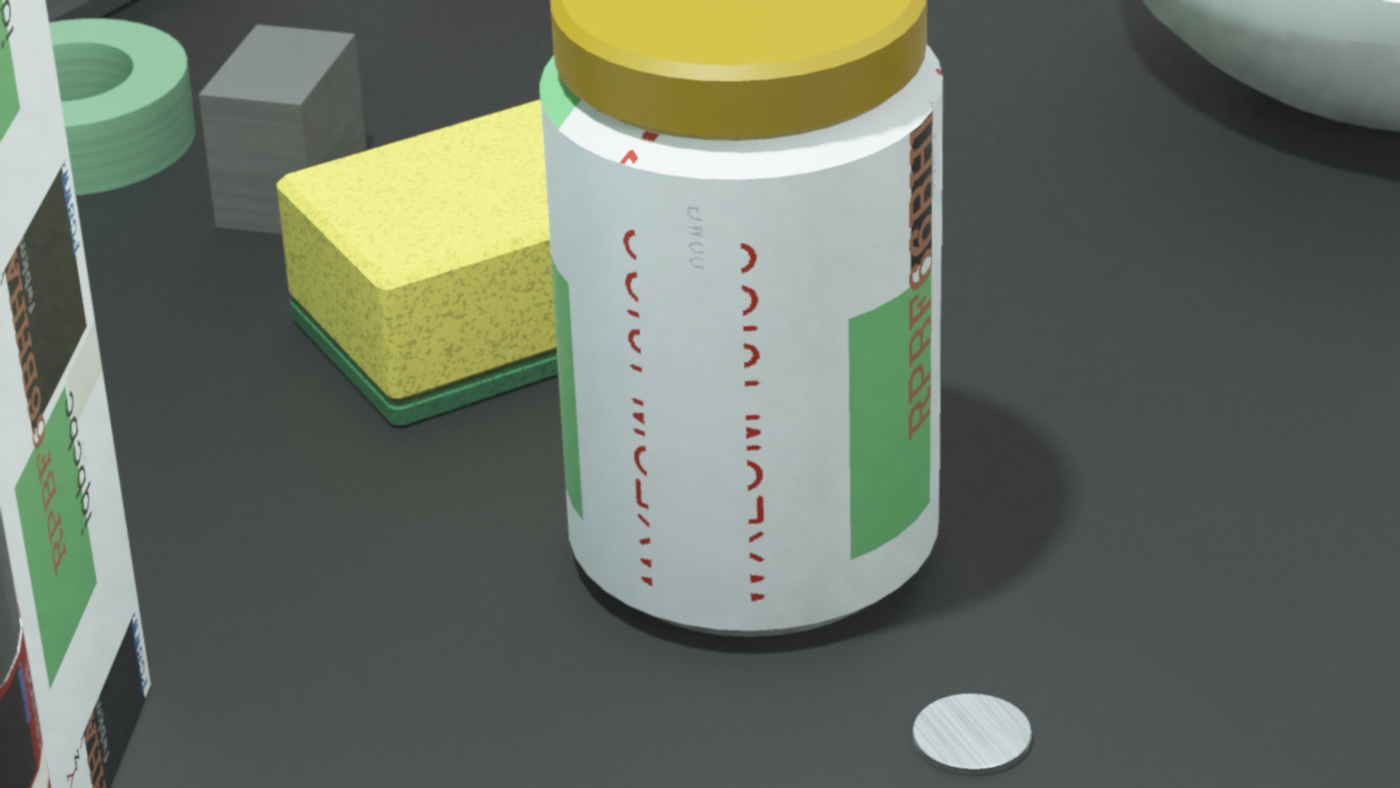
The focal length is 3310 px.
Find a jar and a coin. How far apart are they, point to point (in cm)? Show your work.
Jar: at (746, 302), depth ≈ 60.2 cm
Coin: at (972, 734), depth ≈ 62.0 cm
Gap across the image ≈ 9.1 cm
Depth gap = 62.0 − 60.2 = 1.8 cm
Distance = √(gap across the image² + depth gap²) = √(9.1² + 1.8²) = 9.3 cm
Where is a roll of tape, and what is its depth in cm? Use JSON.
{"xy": [121, 100], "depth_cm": 80.9}
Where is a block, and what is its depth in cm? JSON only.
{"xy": [278, 118], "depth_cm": 77.2}
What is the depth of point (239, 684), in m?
0.64
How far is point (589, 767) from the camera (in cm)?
61.9
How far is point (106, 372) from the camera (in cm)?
74.0
